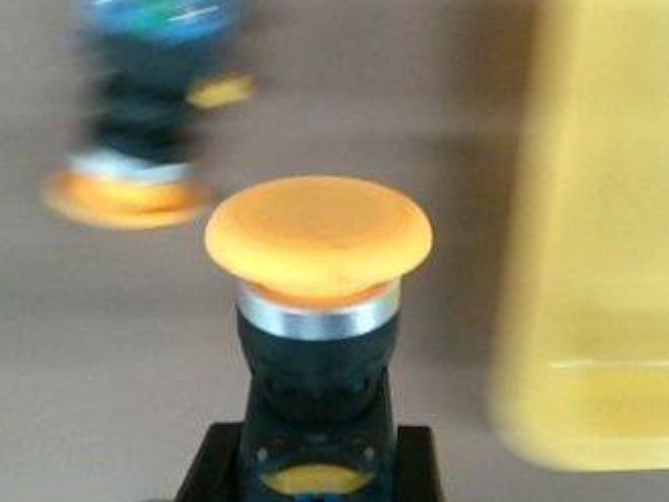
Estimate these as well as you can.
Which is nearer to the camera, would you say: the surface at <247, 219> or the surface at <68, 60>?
Checking the surface at <247, 219> against the surface at <68, 60>, the one with less depth is the surface at <247, 219>.

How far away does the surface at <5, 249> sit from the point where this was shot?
From where the picture was taken, the surface at <5, 249> is about 25.4 cm away.

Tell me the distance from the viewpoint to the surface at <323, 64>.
The surface at <323, 64> sits 23.2 cm from the camera.

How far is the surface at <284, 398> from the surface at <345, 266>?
The direct distance between the surface at <284, 398> and the surface at <345, 266> works out to 2.9 cm.

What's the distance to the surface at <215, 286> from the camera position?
The surface at <215, 286> appears at a camera distance of 26.5 cm.

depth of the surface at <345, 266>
Judging by eye, the surface at <345, 266> is 13.1 cm from the camera.

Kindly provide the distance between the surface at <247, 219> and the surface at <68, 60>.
As the crow flies, the surface at <247, 219> to the surface at <68, 60> is 11.6 cm.

